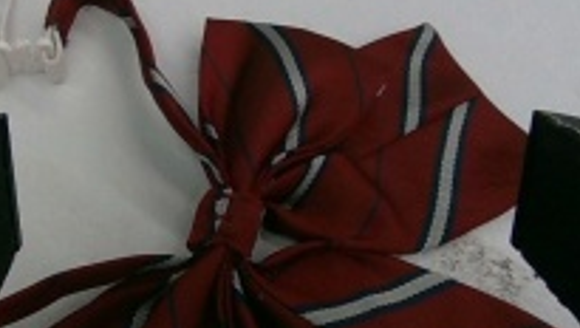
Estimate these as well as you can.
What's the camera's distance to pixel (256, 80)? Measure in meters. About 0.17 meters.
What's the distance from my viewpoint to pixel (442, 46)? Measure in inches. About 8 inches.
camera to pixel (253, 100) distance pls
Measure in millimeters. About 164 millimeters.
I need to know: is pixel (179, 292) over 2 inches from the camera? Yes.
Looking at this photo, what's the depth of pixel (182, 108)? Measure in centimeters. About 16 centimeters.
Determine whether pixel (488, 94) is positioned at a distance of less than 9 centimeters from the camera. No.
